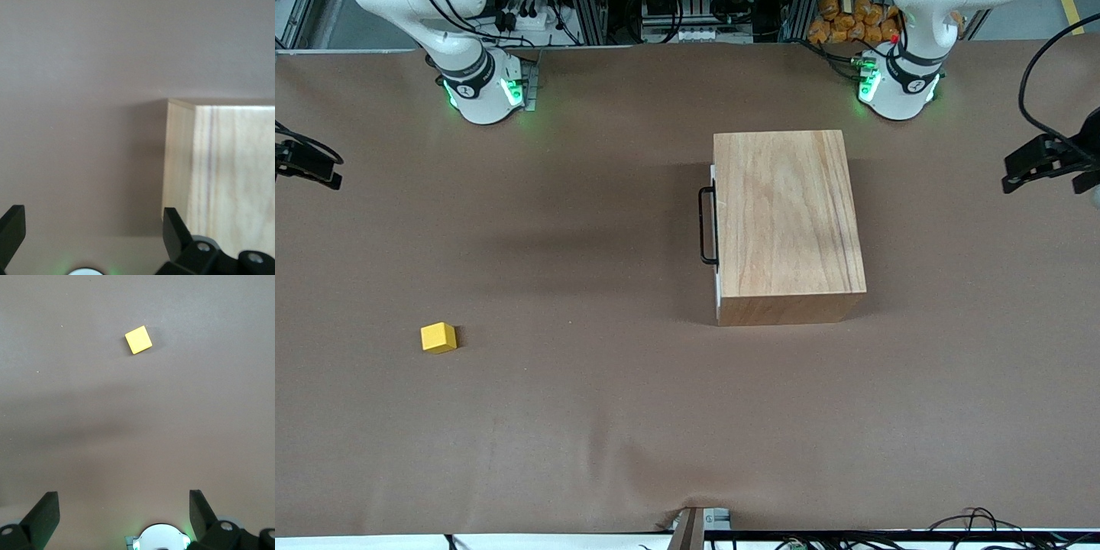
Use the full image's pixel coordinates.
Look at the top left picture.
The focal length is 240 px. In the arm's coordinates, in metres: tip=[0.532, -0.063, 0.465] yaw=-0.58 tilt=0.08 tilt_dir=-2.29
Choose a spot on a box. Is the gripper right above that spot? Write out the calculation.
Box: at (241, 178)
Going straight down, the gripper lands at: (107, 126)
Gap right in the picture ≈ 0.250 m
Gap up in the picture ≈ -0.074 m
Picture right, in the arm's axes = (cos(yaw), sin(yaw)) = (cos(-0.58), sin(-0.58)) = (0.836, -0.548)
Picture up, in the arm's axes = (-sin(yaw), cos(yaw)) = (0.548, 0.836)
Move = gap right × picture right + gap up × picture up = 0.250 × (0.836, -0.548) + (-0.074) × (0.548, 0.836) = (0.168, -0.199) m
New position = tip + move = (0.532, -0.063) + (0.168, -0.199) = (0.700, -0.262) m
Distance to move = √(0.168² + (-0.199)²) = 0.260 m
Lined up (within 0.02 m)? 0.260 ≥ 0.02, so no
